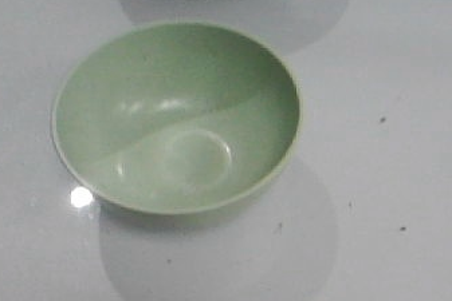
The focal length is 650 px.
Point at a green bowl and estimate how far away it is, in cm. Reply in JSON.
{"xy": [177, 118], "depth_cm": 41.0}
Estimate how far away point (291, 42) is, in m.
0.458
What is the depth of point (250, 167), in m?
0.379
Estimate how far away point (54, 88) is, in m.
0.440
